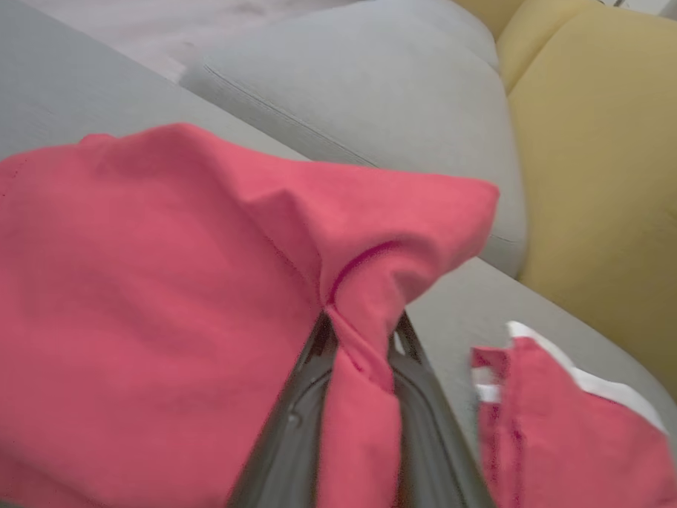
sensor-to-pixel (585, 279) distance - 0.465 m.
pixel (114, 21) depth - 1.217 m.
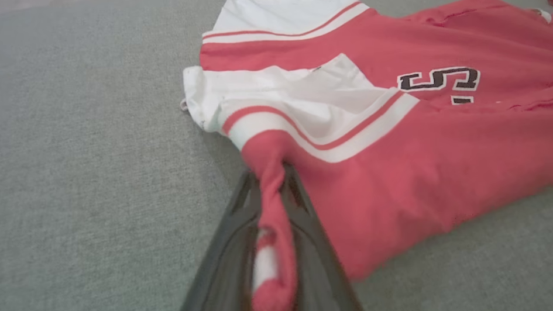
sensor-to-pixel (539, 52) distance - 0.247 m.
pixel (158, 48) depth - 0.239 m.
